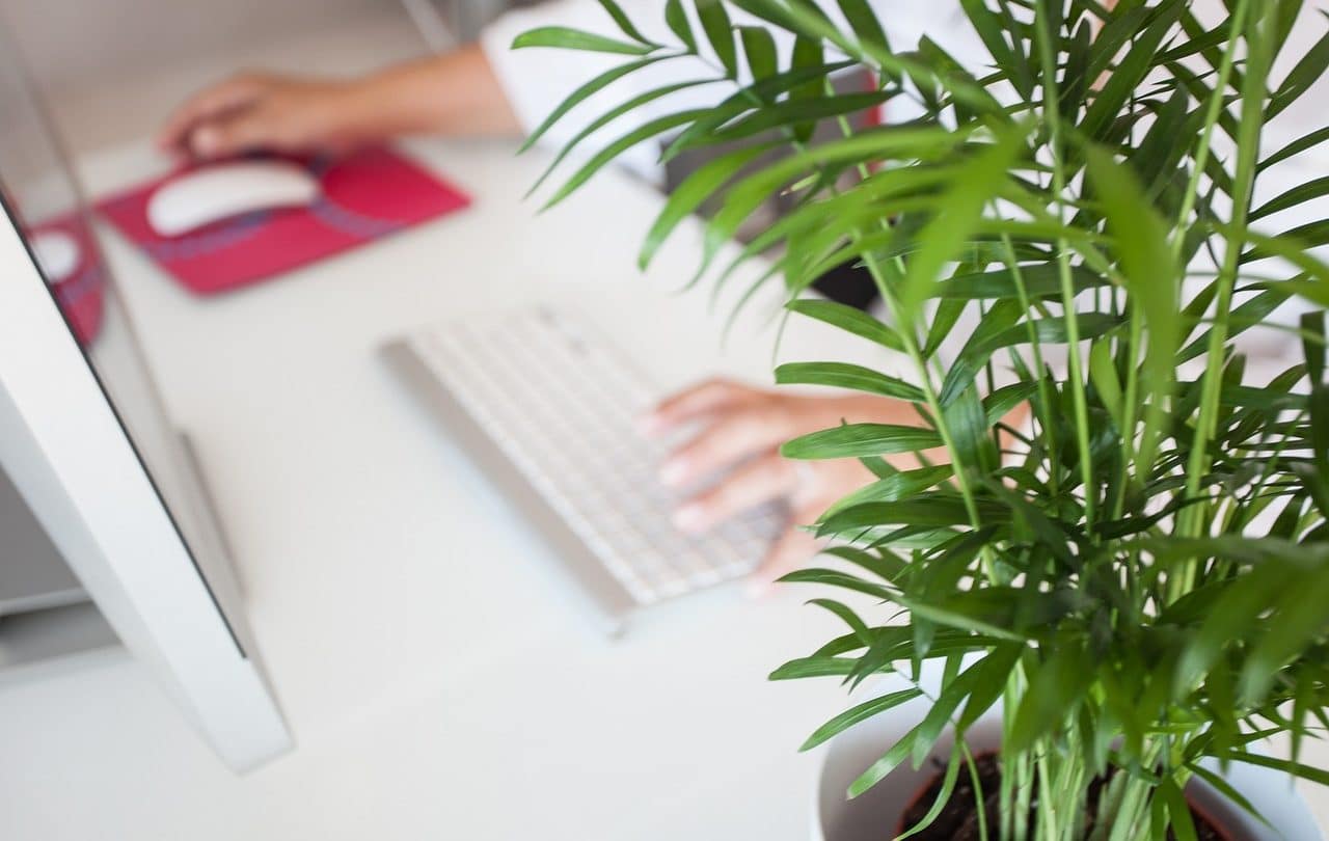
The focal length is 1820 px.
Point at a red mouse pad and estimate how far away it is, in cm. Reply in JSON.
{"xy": [291, 232], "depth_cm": 119.0}
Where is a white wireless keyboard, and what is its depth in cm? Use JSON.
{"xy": [575, 452], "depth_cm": 99.9}
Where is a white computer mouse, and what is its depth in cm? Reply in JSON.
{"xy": [227, 194], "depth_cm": 119.1}
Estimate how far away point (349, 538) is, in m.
0.97
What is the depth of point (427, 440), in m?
1.03
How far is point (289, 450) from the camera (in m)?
1.02
